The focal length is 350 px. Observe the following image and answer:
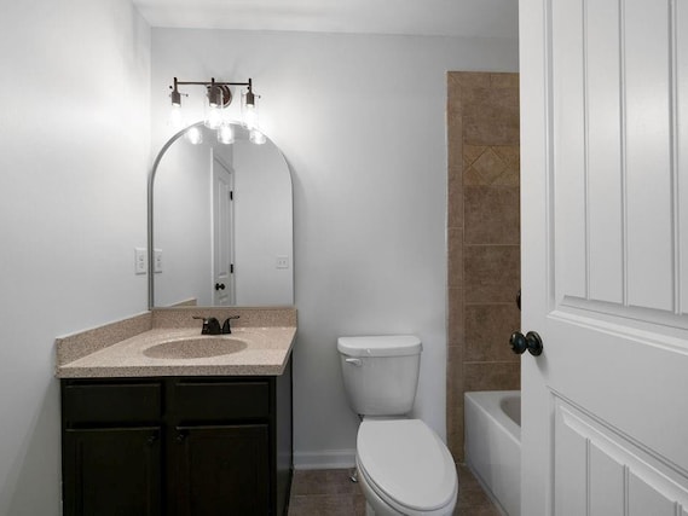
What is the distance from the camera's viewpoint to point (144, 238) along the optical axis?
173 cm

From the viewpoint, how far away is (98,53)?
1.37 meters

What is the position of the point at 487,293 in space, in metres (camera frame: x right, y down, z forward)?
(0.80, 0.20, 1.97)

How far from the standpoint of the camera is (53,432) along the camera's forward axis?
3.70 ft

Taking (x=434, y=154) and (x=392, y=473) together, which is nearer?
(x=392, y=473)

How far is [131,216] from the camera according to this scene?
1.61m

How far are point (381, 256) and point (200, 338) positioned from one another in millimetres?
1001

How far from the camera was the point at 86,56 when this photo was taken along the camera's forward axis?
1.29 m

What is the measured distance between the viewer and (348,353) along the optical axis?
5.65 feet

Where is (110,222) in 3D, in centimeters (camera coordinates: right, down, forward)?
(-97, -15, 144)

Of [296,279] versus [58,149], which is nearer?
[58,149]

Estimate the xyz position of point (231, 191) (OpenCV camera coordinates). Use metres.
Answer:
(-0.60, -0.35, 1.84)

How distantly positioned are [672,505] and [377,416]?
1.34m

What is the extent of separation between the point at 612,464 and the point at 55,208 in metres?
1.61

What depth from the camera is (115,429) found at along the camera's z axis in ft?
3.81

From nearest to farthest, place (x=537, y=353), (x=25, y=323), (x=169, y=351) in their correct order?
(x=537, y=353)
(x=25, y=323)
(x=169, y=351)

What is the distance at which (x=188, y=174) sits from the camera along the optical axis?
6.04ft

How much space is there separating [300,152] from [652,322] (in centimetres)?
163

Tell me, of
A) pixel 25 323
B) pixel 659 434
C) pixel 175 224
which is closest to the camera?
pixel 659 434

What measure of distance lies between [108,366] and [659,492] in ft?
4.65

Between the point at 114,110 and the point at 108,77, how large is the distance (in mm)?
126

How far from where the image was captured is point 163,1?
5.39ft

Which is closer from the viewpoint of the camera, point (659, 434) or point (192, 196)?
point (659, 434)
